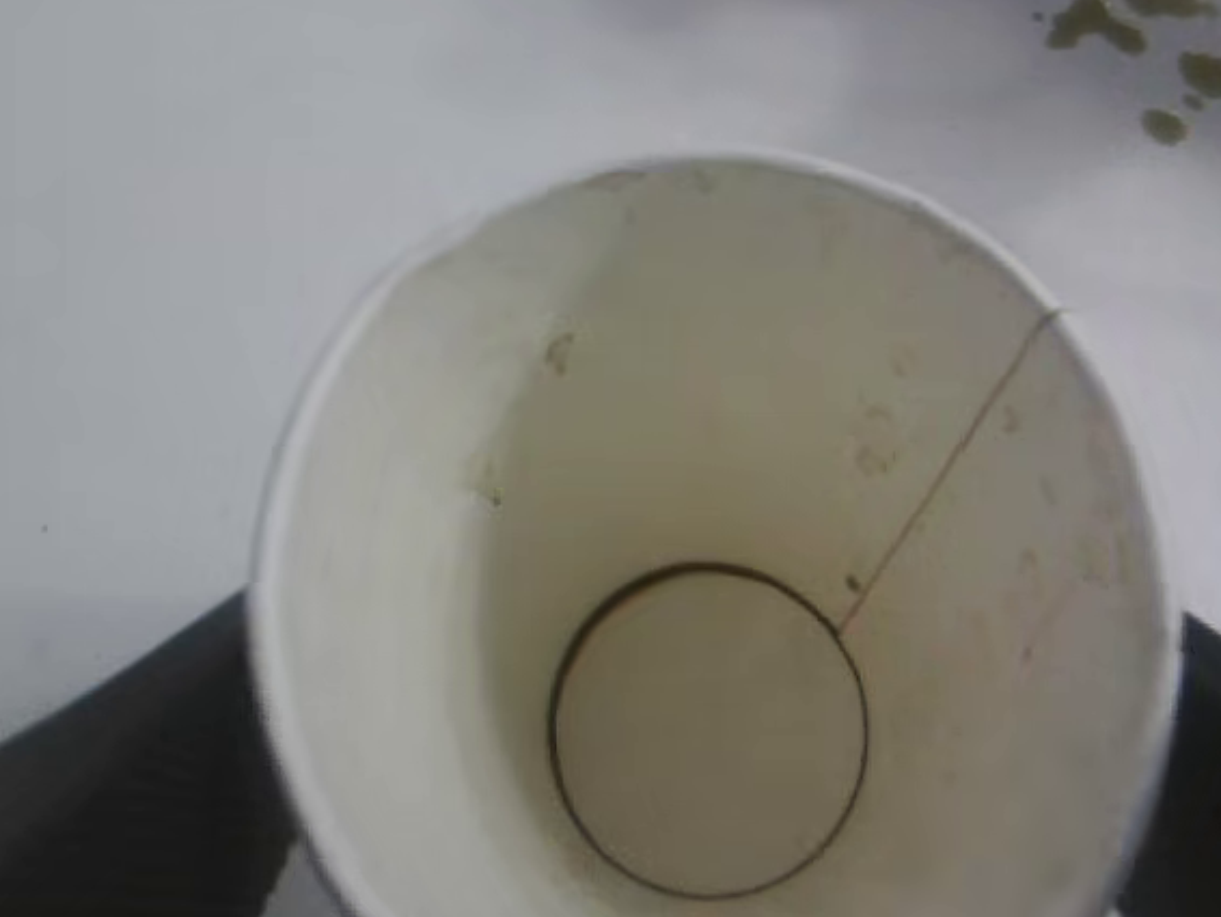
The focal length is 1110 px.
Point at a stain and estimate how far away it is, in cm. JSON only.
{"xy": [1086, 16], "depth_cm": 30.0}
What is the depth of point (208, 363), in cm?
23.0
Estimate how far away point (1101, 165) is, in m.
0.278
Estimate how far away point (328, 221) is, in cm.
25.0
